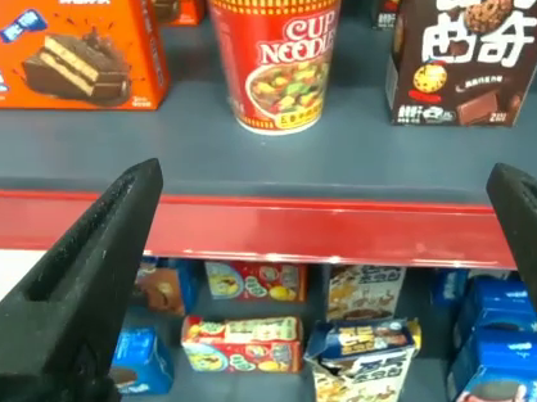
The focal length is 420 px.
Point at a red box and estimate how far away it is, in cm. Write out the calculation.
Position in the image: (244, 346)
Endpoints: (181, 344), (299, 344)
Apparent size = 299 - 181 = 118 px
Physical size: about 15.5 cm
Distance = focal length * physical size / apparent size = 420 * 15.5 / 118 = 55.2 cm
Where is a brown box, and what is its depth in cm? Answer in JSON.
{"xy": [478, 12], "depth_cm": 25.1}
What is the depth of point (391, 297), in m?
0.606
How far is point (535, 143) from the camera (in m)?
0.289
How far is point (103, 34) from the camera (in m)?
0.275
